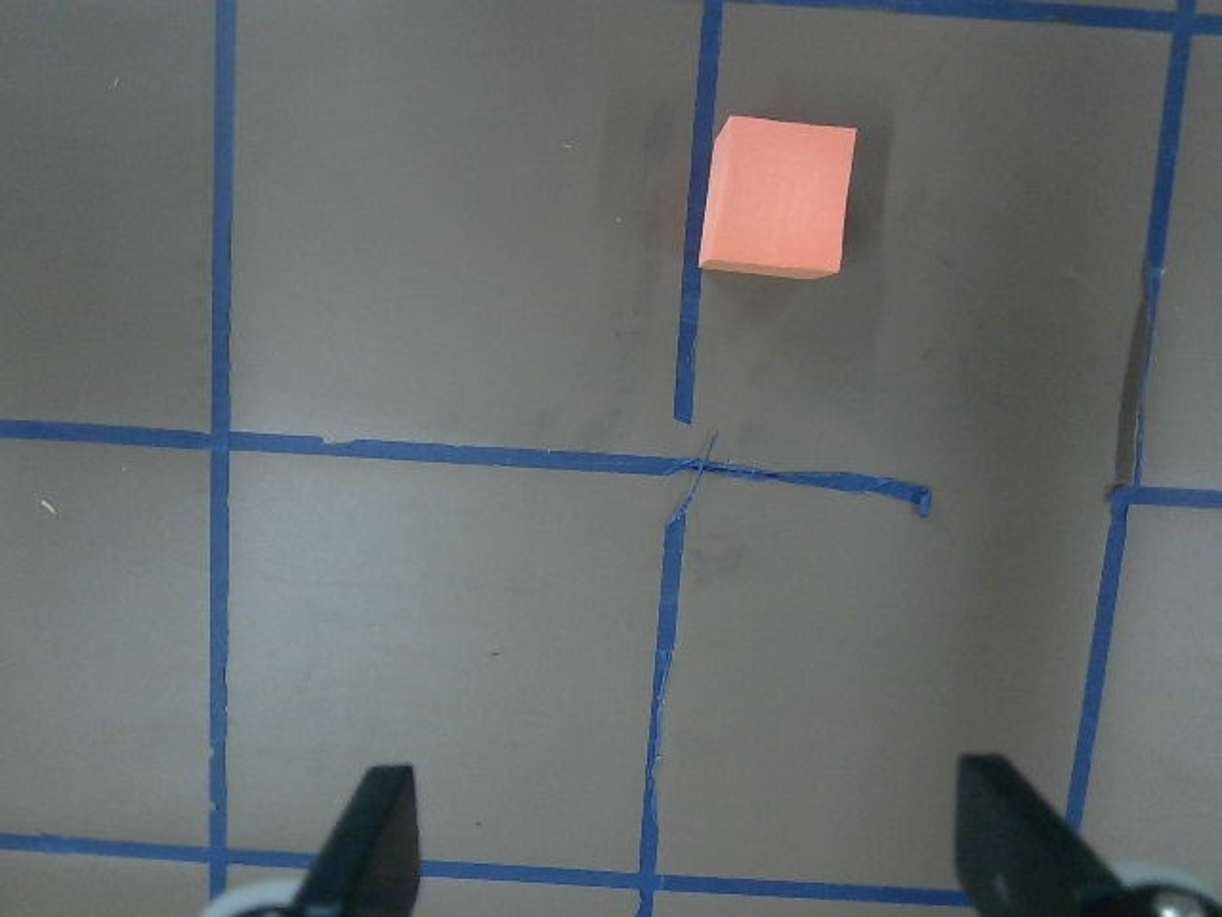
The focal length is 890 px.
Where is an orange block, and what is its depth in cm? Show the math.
Location: (778, 180)
Endpoints: (768, 273), (786, 123)
Size in the image = √((786 - 768)² + (273 - 123)²) = 151 px
Real size ≈ 6.5 cm
Distance = focal length × real size / size in the image = 890 × 6.5 / 151 = 38.3 cm
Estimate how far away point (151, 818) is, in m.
0.497
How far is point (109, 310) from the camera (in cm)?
46.0
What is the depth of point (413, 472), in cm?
47.1
